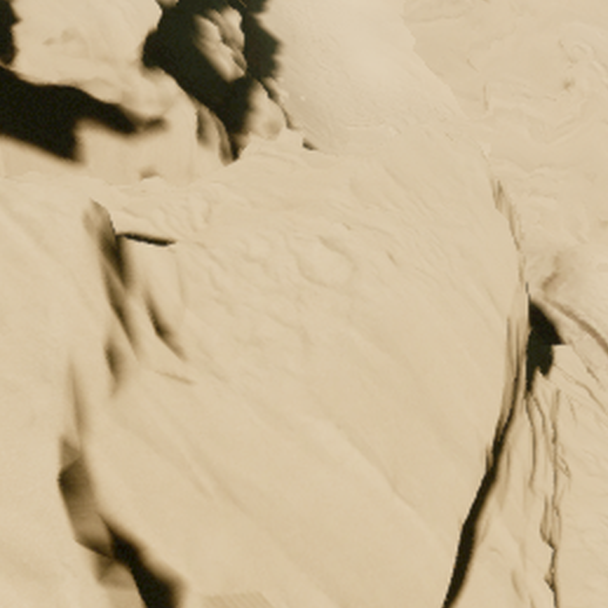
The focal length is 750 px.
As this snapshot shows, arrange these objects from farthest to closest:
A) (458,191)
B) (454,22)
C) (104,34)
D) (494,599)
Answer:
(454,22) → (104,34) → (458,191) → (494,599)

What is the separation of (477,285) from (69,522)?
720 cm

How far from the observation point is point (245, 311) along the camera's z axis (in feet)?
36.6

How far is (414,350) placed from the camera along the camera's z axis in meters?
11.5

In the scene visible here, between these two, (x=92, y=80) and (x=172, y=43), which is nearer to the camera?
(x=92, y=80)

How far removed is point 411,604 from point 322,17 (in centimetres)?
3673

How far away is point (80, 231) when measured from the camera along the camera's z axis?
10178mm

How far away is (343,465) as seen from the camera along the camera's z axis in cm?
1033

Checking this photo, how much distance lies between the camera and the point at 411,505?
1061 centimetres

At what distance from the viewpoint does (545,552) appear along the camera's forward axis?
12920mm

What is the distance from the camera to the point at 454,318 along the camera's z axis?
12.1 metres

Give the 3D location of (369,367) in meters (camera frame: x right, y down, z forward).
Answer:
(1.03, 0.91, 11.01)

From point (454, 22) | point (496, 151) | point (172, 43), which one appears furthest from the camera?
point (454, 22)

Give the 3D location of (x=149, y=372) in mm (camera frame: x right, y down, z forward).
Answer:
(-1793, 823, 10070)

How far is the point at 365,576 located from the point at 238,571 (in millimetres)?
1690

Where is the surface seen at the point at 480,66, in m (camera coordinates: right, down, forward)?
(9.09, -12.20, 37.08)

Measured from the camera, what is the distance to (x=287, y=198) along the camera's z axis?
1336cm

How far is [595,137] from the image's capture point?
3122cm

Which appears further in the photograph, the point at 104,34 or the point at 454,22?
the point at 454,22

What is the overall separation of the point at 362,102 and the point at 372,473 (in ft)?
94.8

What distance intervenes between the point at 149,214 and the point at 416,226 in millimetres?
4322

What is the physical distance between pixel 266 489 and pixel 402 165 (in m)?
6.47

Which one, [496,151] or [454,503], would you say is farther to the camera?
[496,151]
